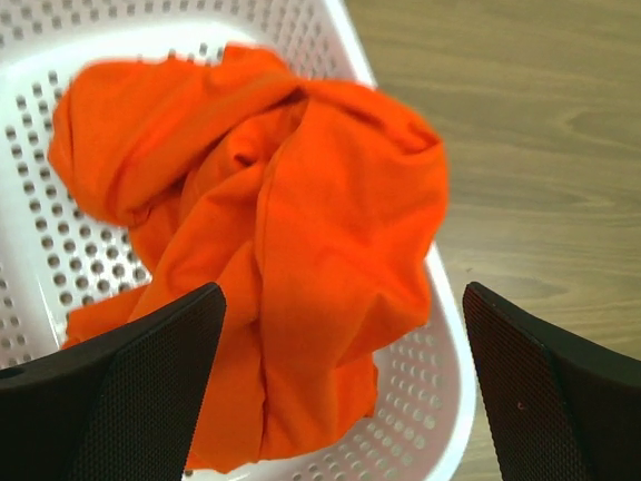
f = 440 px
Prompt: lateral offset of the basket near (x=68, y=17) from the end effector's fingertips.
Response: To be in line with the basket, the fingertips should slide 17.1 cm left.

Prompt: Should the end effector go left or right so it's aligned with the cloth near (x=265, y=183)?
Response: With the gripper as reference, the cloth sits to the left.

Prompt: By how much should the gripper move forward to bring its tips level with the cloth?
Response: The axial distance from the jaws to the cloth is 6.5 cm.

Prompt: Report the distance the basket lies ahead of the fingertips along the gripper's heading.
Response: Along where the gripper points, the separation between its tips and the basket is 18.9 cm.

